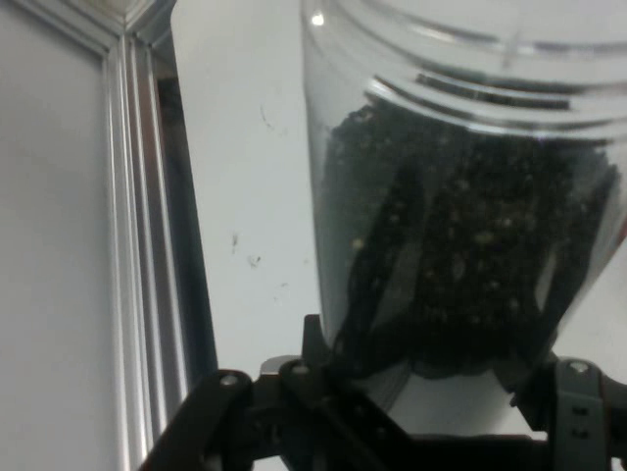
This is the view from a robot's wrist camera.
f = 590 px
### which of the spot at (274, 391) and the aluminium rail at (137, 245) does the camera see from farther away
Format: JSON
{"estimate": "aluminium rail at (137, 245)"}

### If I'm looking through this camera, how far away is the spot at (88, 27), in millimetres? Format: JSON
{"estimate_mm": 923}

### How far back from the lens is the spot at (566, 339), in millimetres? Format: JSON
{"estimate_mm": 312}

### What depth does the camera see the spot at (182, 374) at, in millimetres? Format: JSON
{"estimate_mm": 641}

